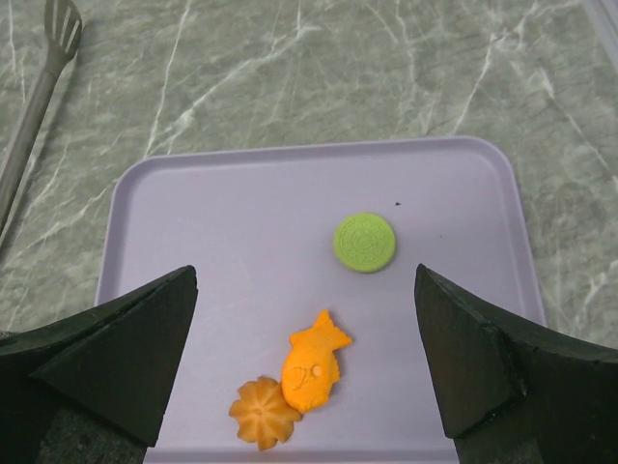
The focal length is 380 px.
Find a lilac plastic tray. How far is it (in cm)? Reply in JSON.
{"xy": [252, 217], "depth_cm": 29.5}
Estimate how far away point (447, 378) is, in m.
0.110
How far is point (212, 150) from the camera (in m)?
0.321
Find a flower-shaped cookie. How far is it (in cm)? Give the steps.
Position in the image: (263, 413)
Edges: (242, 386), (281, 442)
Size in pixels = √((281 − 242)² + (442 − 386)²) = 68 px
Real size ≈ 4.2 cm
Depth = focal length × real size ÷ size in pixels = 380 × 4.2 ÷ 68 = 23.5 cm
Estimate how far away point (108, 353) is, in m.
0.089
